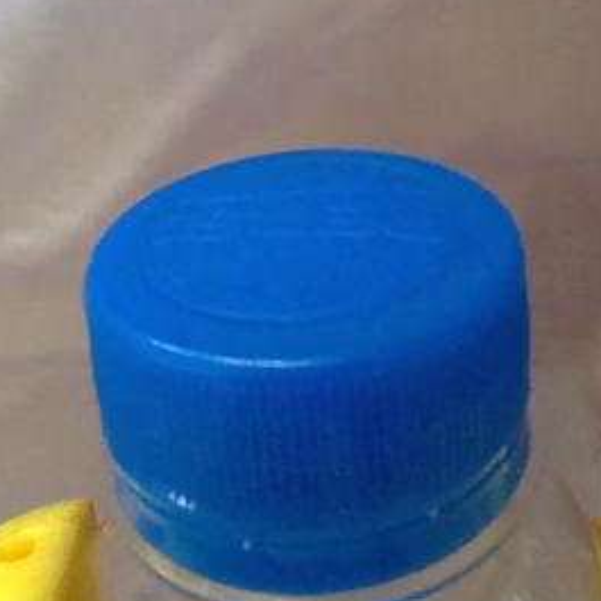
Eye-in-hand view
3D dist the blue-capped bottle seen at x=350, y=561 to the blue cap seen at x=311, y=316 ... 1.8 cm
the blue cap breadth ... 3.3 cm
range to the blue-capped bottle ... 6.4 cm
